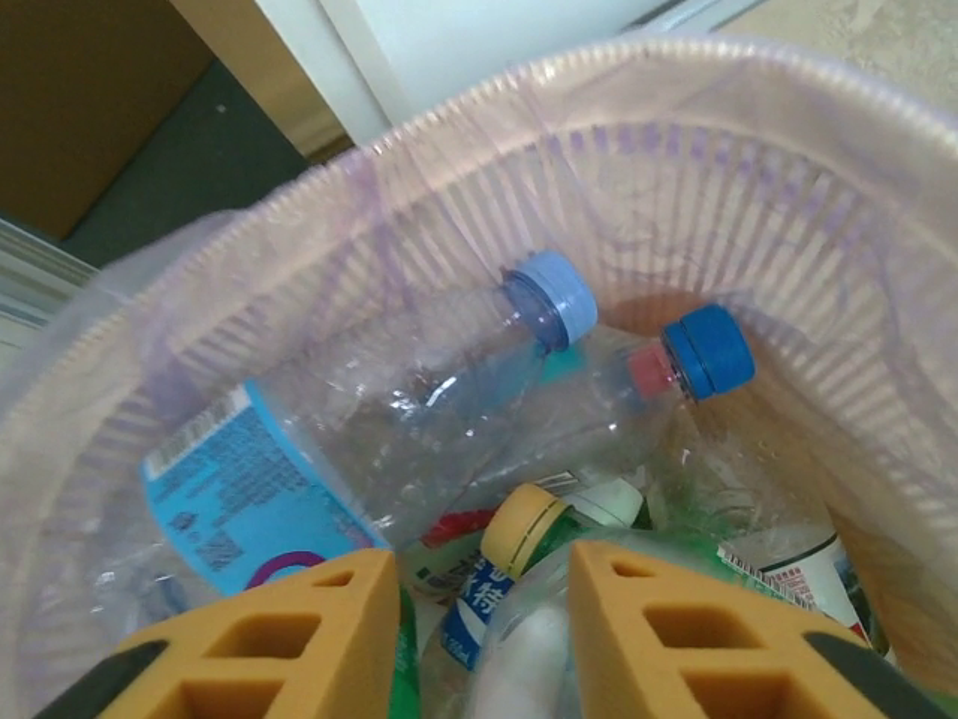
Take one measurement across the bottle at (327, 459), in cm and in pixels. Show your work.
Physical span: about 14.6 cm
Opposite edges: (99, 563), (542, 362)
Span in pixels = sqrt((542 - 99)^2 + (563 - 362)^2) = 486 px
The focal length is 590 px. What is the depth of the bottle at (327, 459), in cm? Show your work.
Distance = focal length * physical span / span in pixels = 590 * 14.6 / 486 = 17.7 cm
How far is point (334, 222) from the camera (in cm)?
15.1
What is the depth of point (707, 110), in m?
0.14
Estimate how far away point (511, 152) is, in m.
0.15
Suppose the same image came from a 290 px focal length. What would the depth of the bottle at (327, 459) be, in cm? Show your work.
Distance = focal length * physical span / span in pixels = 290 * 14.6 / 486 = 8.7 cm
